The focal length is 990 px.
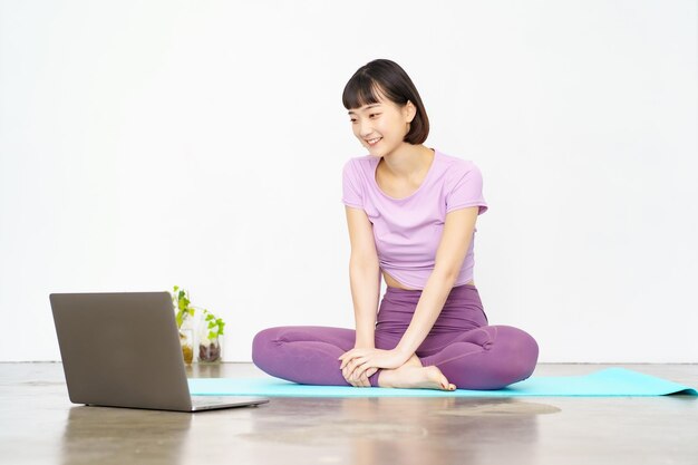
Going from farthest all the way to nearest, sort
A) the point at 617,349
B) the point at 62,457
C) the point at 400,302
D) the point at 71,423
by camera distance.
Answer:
1. the point at 617,349
2. the point at 400,302
3. the point at 71,423
4. the point at 62,457

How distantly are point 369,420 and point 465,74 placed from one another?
2830 mm

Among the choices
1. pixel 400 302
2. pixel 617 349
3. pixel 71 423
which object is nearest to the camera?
pixel 71 423

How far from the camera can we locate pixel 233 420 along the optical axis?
2074 mm

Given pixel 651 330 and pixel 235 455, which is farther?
pixel 651 330

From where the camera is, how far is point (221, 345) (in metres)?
4.58

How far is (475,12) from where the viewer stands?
15.2 ft

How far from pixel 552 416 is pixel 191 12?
3.17 meters

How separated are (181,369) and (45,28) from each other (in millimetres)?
3175

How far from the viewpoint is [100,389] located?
233 centimetres

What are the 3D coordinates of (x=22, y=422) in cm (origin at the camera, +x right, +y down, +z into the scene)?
(-70, 40, 211)

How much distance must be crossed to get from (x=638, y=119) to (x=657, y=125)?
9 cm

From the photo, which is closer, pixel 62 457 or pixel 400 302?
pixel 62 457

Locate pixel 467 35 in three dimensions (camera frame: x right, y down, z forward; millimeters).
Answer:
(557, -926, 4629)

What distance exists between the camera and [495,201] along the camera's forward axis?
4.57 meters

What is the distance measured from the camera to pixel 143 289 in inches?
183

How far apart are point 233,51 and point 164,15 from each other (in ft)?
1.26

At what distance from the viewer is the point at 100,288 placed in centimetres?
466

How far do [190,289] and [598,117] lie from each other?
208 centimetres

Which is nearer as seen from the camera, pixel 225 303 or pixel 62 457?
pixel 62 457

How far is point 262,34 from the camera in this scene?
186 inches

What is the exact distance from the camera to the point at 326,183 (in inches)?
183

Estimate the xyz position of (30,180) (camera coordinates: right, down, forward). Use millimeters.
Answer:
(-1530, -252, 4738)
